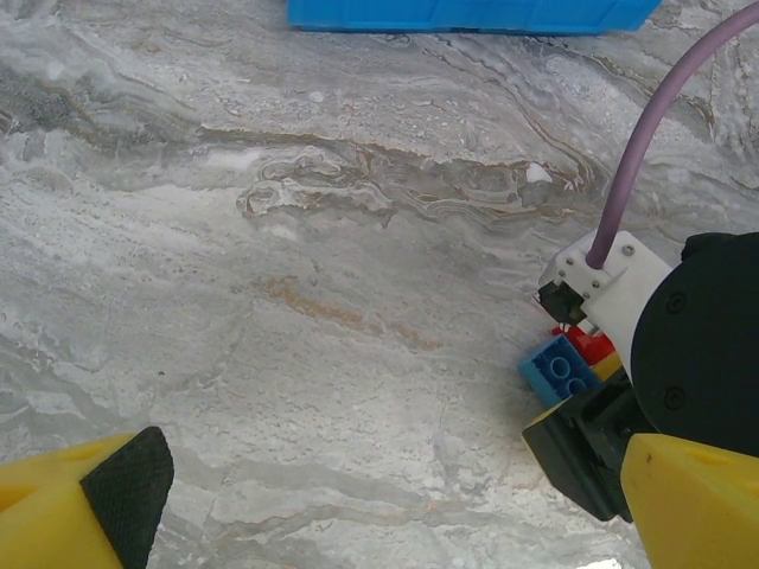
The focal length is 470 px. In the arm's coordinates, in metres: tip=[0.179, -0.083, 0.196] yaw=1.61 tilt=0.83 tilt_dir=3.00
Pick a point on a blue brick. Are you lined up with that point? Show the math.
Blue brick: at (554, 368)
Spot straight below the gripper: (329, 461)
Offset right in the picture ≈ 0.140 m
Offset up in the picture ≈ 0.057 m
Picture right, in the arm's axes = (cos(yaw), sin(yaw)) = (cos(1.61), sin(1.61)) = (-0.039, 0.999)
Picture up, in the arm's axes = (-sin(yaw), cos(yaw)) = (-0.999, -0.039)
Move = offset right × picture right + offset up × picture up = 0.140 × (-0.039, 0.999) + 0.057 × (-0.999, -0.039) = (-0.062, 0.138) m
Target = tip + move = (0.179, -0.083) + (-0.062, 0.138) = (0.117, 0.055) m
Distance to move = √((-0.062)² + 0.138²) = 0.151 m
Lined up (within 0.02 m)? 0.151 ≥ 0.02, so no
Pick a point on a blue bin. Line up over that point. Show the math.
Blue bin: at (491, 17)
Spot straight below the gripper: (329, 461)
Offset right in the picture ≈ 0.111 m
Offset up in the picture ≈ 0.329 m
Picture right, in the arm's axes = (cos(yaw), sin(yaw)) = (cos(1.61), sin(1.61)) = (-0.039, 0.999)
Picture up, in the arm's axes = (-sin(yaw), cos(yaw)) = (-0.999, -0.039)
Move = offset right × picture right + offset up × picture up = 0.111 × (-0.039, 0.999) + 0.329 × (-0.999, -0.039) = (-0.333, 0.098) m
Target = tip + move = (0.179, -0.083) + (-0.333, 0.098) = (-0.154, 0.015) m
Distance to move = √((-0.333)² + 0.098²) = 0.347 m
Already lined up (within 0.02 m)? 0.347 ≥ 0.02, so no
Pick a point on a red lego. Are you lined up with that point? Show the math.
Red lego: at (594, 349)
Spot straight below the gripper: (329, 461)
Offset right in the picture ≈ 0.167 m
Offset up in the picture ≈ 0.069 m
Picture right, in the arm's axes = (cos(yaw), sin(yaw)) = (cos(1.61), sin(1.61)) = (-0.039, 0.999)
Picture up, in the arm's axes = (-sin(yaw), cos(yaw)) = (-0.999, -0.039)
Move = offset right × picture right + offset up × picture up = 0.167 × (-0.039, 0.999) + 0.069 × (-0.999, -0.039) = (-0.075, 0.164) m
Target = tip + move = (0.179, -0.083) + (-0.075, 0.164) = (0.104, 0.081) m
Distance to move = √((-0.075)² + 0.164²) = 0.180 m
Lined up (within 0.02 m)? 0.180 ≥ 0.02, so no
